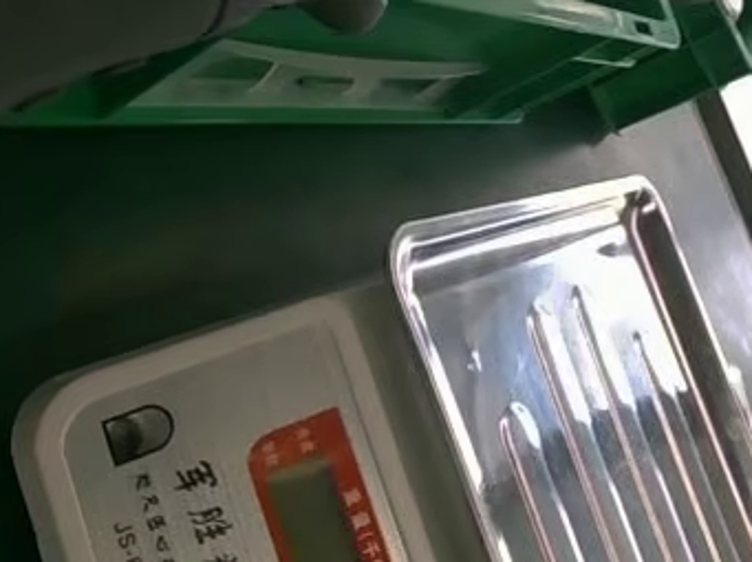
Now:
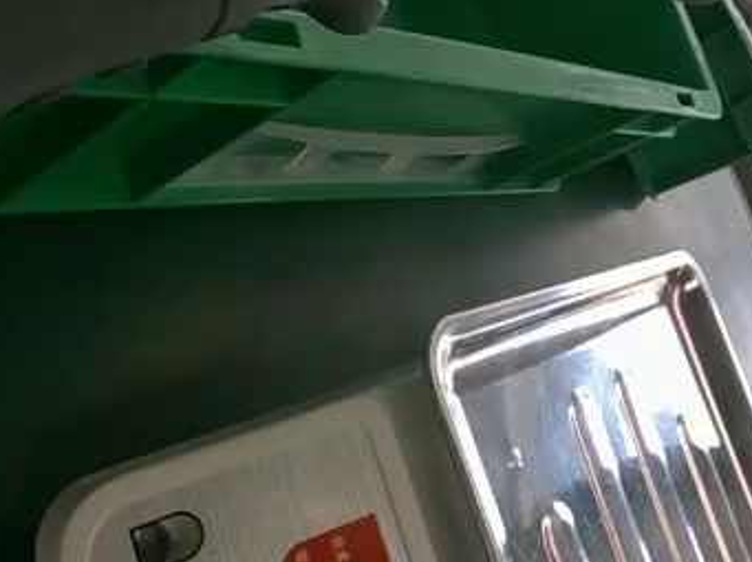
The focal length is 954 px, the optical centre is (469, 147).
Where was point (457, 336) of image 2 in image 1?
[418, 242]
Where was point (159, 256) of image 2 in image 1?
[127, 173]
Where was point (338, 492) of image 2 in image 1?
[302, 387]
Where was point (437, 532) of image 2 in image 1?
[398, 425]
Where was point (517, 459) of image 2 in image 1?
[475, 362]
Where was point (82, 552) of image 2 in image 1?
[57, 442]
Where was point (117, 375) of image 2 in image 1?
[88, 285]
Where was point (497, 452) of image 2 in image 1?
[456, 353]
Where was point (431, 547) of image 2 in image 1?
[392, 439]
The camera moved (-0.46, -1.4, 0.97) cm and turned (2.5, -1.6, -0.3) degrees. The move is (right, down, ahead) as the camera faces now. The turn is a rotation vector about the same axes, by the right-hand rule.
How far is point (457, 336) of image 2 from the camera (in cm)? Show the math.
Same point in image 1: (418, 242)
Lens distortion: small
Corrected for the turn = (418, 242) rotated by (-2.5, 1.6, 0.3) degrees = (444, 284)
Parallax in y = 284 - 336 = -52 px
Pixels from centre = 284 - 147 = 137 px
Depth = (focal length * move down - pixels from centre * move ahead) / parallax = (954 * (-1.4) - 137 * 0.97) / (-52) = (-1335.6 - 132.89) / (-52) = -1468.49 / (-52) = 28.2 cm
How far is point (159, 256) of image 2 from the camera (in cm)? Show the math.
Same point in image 1: (127, 173)
Lens distortion: small
Corrected for the turn = (127, 173) rotated by (-2.5, 1.6, 0.3) degrees = (156, 213)
Parallax in y = 213 - 256 = -43 px
Pixels from centre = 213 - 147 = 66 px
Depth = (focal length * move down - pixels from centre * move ahead) / parallax = (954 * (-1.4) - 66 * 0.97) / (-43) = (-1335.6 - 64.02) / (-43) = -1399.62 / (-43) = 32.5 cm
